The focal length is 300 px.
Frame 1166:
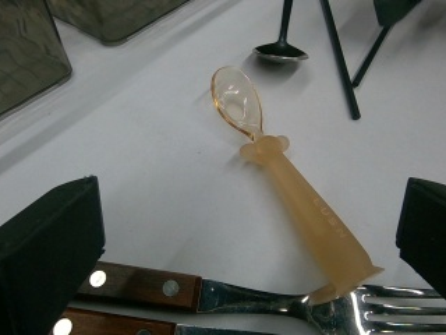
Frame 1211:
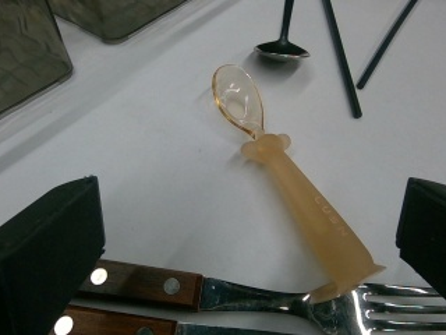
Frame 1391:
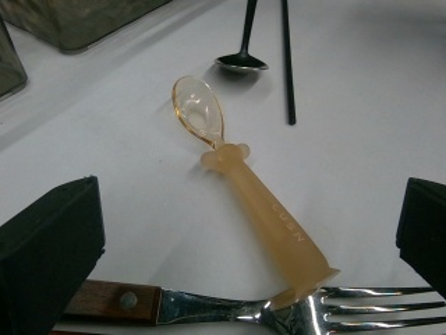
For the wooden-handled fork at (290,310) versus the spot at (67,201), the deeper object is the wooden-handled fork at (290,310).
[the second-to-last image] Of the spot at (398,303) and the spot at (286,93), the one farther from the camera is the spot at (286,93).
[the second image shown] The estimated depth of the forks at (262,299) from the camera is 11.3 cm.
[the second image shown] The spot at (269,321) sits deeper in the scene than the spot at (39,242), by 5.0 cm.
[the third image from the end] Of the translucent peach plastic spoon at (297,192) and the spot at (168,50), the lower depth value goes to the translucent peach plastic spoon at (297,192).
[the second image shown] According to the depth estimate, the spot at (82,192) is 7.7 cm from the camera.
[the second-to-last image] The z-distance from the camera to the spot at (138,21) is 20.8 cm.
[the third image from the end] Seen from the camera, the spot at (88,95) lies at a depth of 17.7 cm.
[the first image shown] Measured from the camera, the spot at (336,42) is 22.2 cm away.
